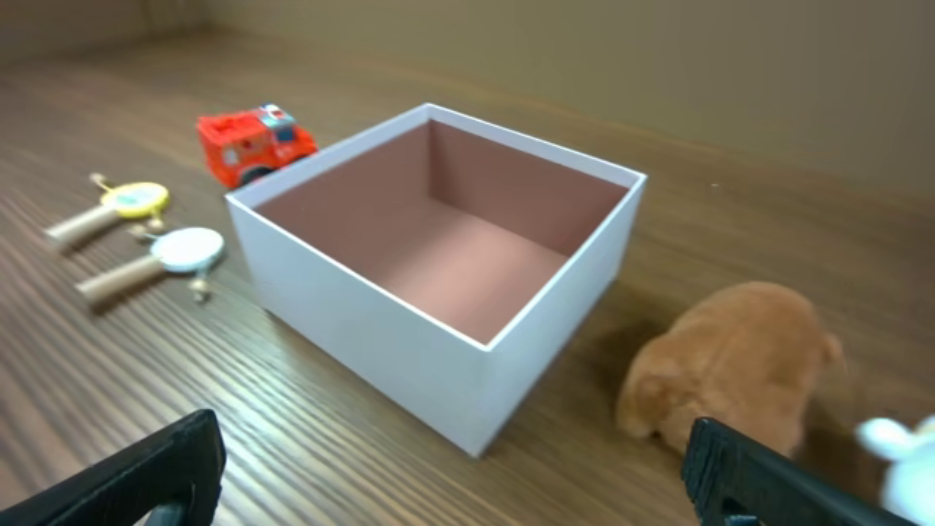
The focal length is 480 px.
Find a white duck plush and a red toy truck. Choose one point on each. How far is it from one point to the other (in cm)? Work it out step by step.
White duck plush: pixel (903, 446), depth: about 23.5 cm
Red toy truck: pixel (254, 139), depth: about 40.7 cm
Difference across the image: about 44.5 cm
Depth difference = 40.7 - 23.5 = 17.2 cm
Total distance = sqrt(difference across the image^2 + depth difference^2) = sqrt(44.5^2 + 17.2^2) = 47.7 cm
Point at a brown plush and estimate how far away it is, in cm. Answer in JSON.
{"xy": [732, 367], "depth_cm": 21.4}
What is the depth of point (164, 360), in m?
0.298
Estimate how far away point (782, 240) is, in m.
0.419
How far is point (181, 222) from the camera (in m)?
0.408
